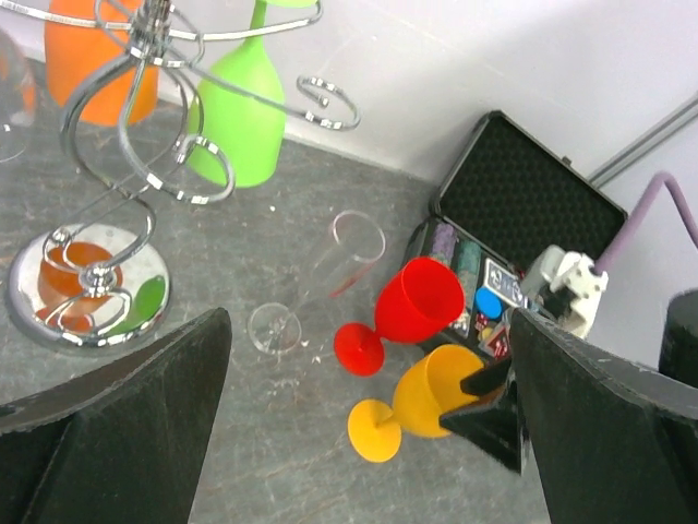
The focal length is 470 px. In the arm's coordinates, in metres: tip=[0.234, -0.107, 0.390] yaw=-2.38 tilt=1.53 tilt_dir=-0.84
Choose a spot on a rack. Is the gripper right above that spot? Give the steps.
Rack: pixel (125, 277)
Spot straight below the gripper: (153, 510)
Error right in the picture ≈ -0.084 m
Error up in the picture ≈ 0.206 m
Picture right, in the arm's axes = (cos(yaw), sin(yaw)) = (cos(-2.38), sin(-2.38)) = (-0.724, -0.690)
Picture up, in the arm's axes = (-sin(yaw), cos(yaw)) = (0.690, -0.724)
Move = error right · picture right + error up · picture up = -0.084 · (-0.724, -0.690) + 0.206 · (0.690, -0.724) = (0.203, -0.091) m
Target = tip + move = (0.234, -0.107) + (0.203, -0.091) = (0.437, -0.198) m
Distance to move = √(0.203² + (-0.091)²) = 0.222 m
Lined up (within 0.02 m)? 0.222 ≥ 0.02, so no
